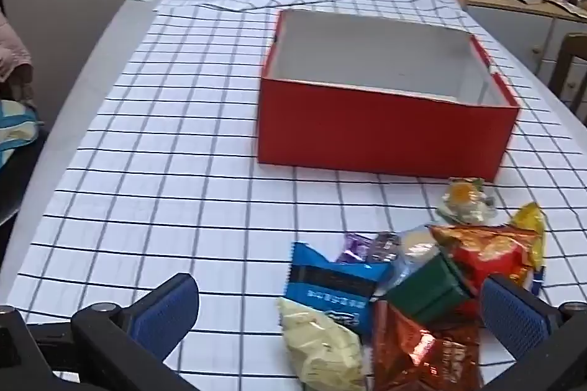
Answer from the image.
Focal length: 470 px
Which side of the dark foil-wrapped snack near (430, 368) needs a block so the blue packet near (336, 290) can't slide sideways into it, right or left, from the camera's view? -> left
A pointer held at the blue packet near (336, 290) should indicate the dark foil-wrapped snack. Which way in the image does it aim horizontally, left or right? -> right
